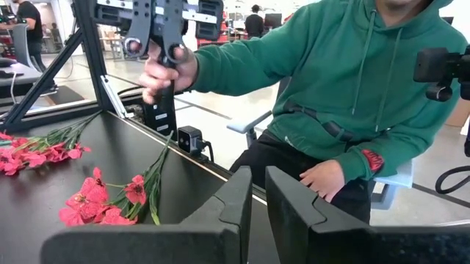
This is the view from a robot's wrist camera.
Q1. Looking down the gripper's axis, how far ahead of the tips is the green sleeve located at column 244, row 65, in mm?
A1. 440 mm

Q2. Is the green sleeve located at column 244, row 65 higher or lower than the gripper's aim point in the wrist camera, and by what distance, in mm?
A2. Up 20 mm

